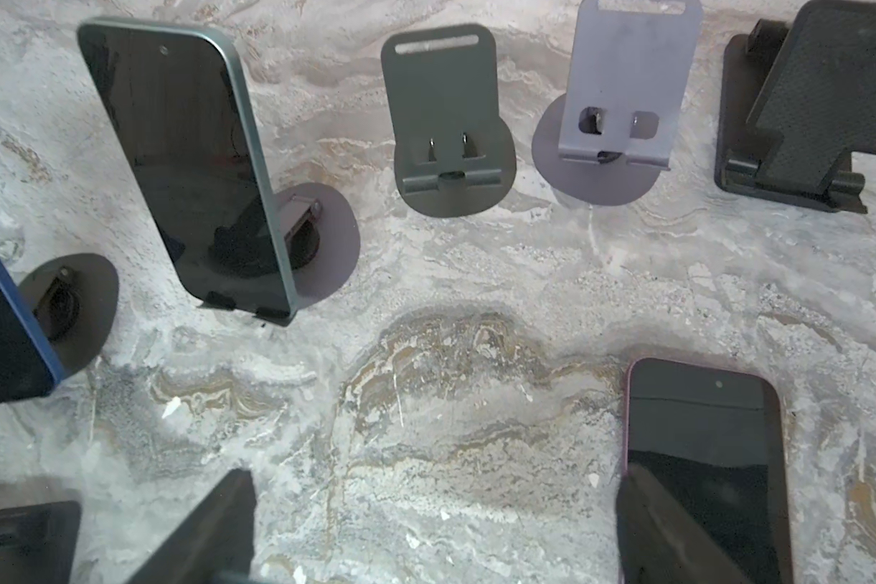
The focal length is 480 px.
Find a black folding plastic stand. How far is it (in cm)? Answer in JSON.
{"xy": [828, 87], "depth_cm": 24.1}
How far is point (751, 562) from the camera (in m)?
0.218
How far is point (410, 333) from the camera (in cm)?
28.7
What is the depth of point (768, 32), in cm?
31.3
